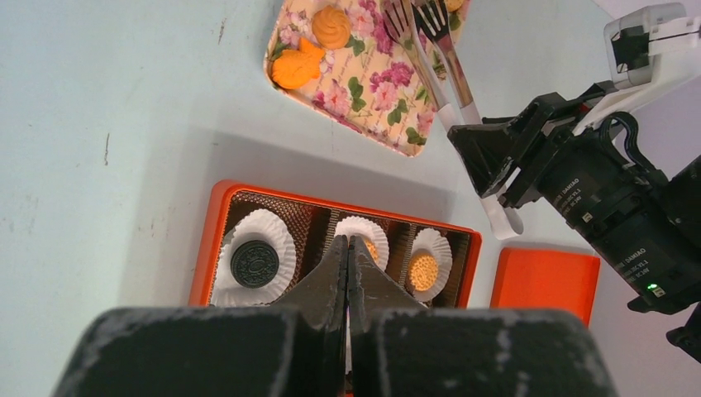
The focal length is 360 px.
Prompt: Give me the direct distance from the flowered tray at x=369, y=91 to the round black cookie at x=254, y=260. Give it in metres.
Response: It comes to 0.220 m.

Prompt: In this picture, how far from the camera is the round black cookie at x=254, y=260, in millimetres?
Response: I'd say 340 mm.

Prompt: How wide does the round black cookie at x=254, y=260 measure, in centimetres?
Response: Around 4.5 cm, I'd say.

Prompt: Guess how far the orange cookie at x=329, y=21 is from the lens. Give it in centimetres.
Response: The depth is 35.4 cm.

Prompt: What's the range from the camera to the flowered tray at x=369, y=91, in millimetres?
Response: The depth is 399 mm.

